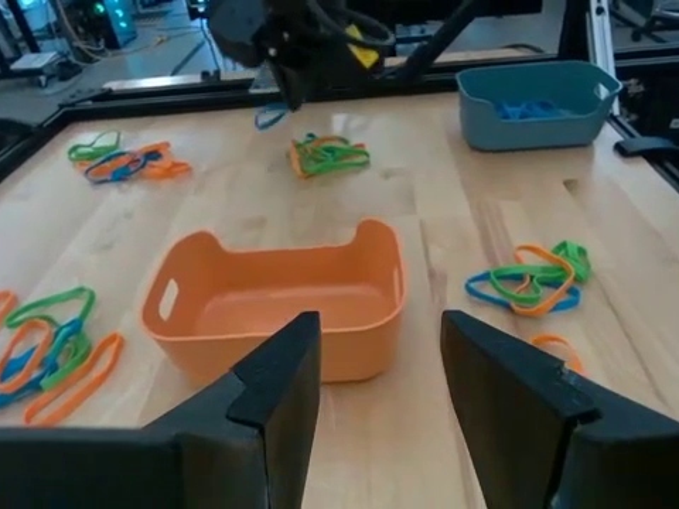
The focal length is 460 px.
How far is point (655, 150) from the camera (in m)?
0.45
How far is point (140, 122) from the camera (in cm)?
65.5
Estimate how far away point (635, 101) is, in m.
0.62
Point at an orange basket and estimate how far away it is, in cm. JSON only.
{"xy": [246, 289], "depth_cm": 34.5}
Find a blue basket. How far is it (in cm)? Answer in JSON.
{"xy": [534, 106], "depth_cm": 52.8}
